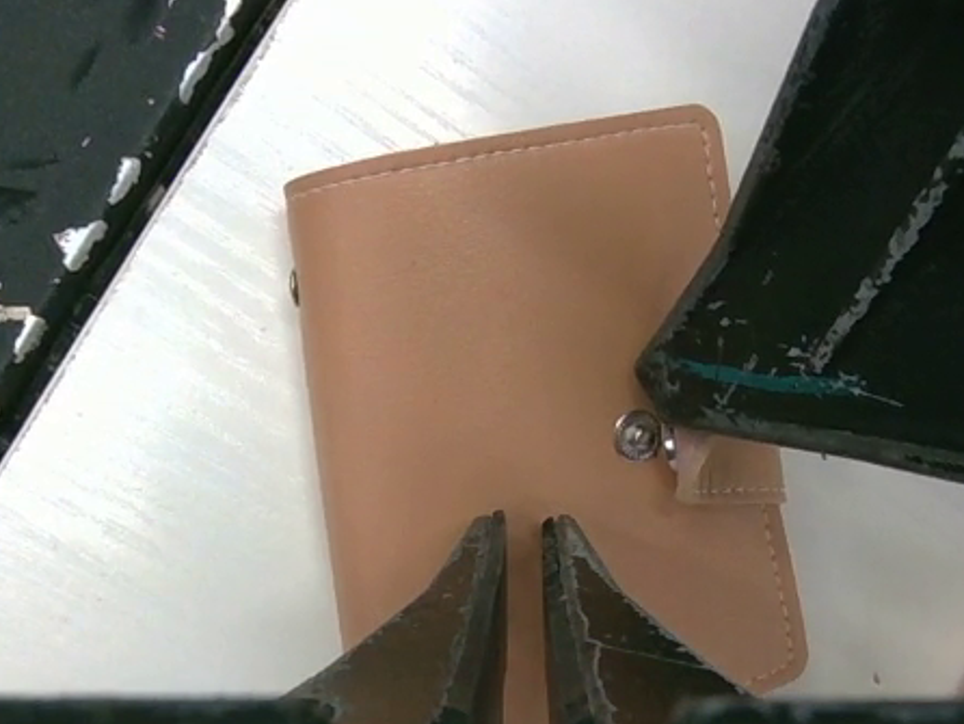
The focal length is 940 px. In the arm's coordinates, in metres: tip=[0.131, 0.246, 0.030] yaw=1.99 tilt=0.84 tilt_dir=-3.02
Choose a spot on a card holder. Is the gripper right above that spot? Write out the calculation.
Card holder: pixel (496, 251)
Going straight down, the gripper lands at: (481, 504)
Gap right in the image ≈ -0.002 m
Gap up in the image ≈ 0.045 m
Image right, in the arm's axes = (cos(yaw), sin(yaw)) = (cos(1.99), sin(1.99)) = (-0.407, 0.913)
Image up, in the arm's axes = (-sin(yaw), cos(yaw)) = (-0.913, -0.407)
Move = gap right × image right + gap up × image up = -0.002 × (-0.407, 0.913) + 0.045 × (-0.913, -0.407) = (-0.040, -0.020) m
Target = tip + move = (0.131, 0.246) + (-0.040, -0.020) = (0.091, 0.226) m
Distance to move = √((-0.040)² + (-0.020)²) = 0.045 m
Lined up (within 0.02 m)? 0.045 ≥ 0.02, so no
